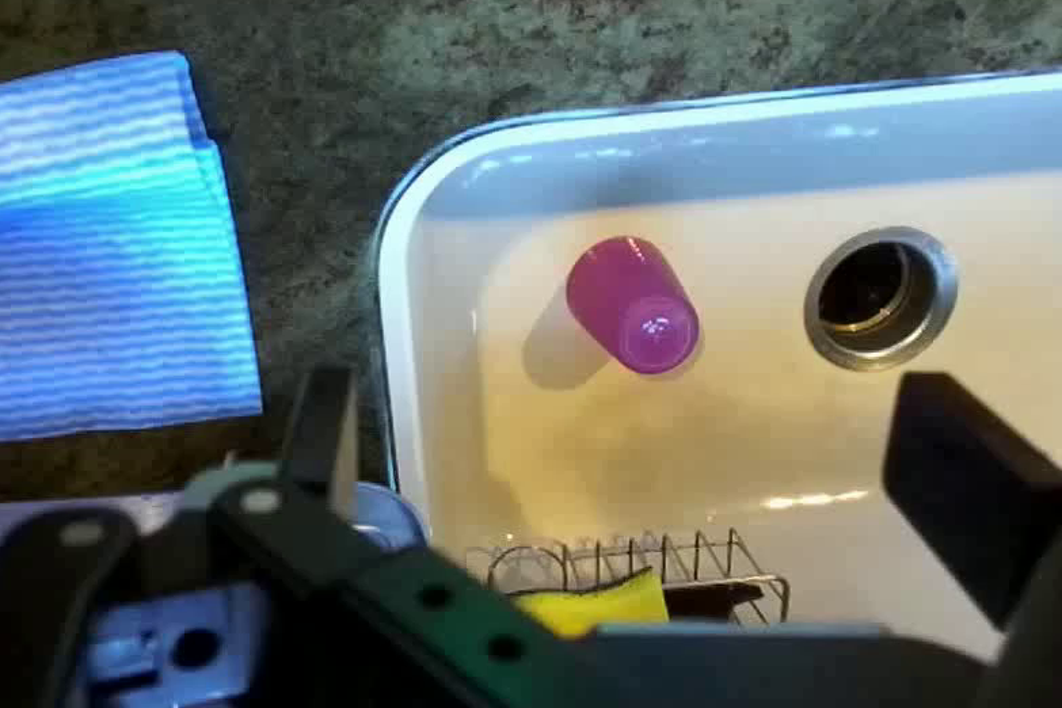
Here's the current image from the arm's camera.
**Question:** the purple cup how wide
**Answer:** 2.6 in

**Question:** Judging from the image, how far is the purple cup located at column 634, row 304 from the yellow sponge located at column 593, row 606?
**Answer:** 7.3 in

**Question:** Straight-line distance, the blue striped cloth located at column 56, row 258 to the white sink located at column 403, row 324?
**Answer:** 6.1 in

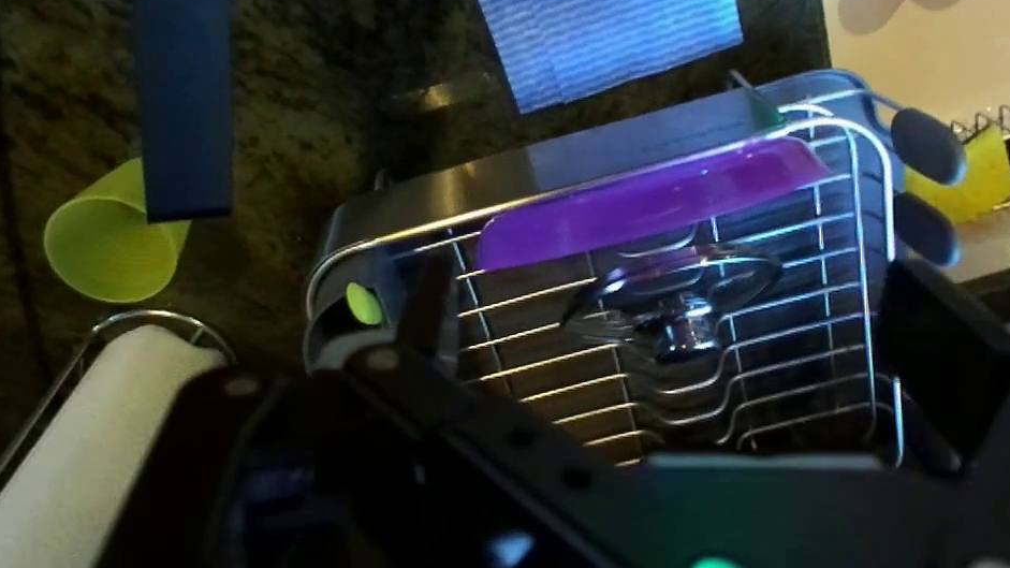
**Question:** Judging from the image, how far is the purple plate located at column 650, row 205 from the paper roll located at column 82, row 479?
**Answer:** 15.0 in

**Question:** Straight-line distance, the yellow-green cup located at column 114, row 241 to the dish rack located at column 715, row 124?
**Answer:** 14.9 in

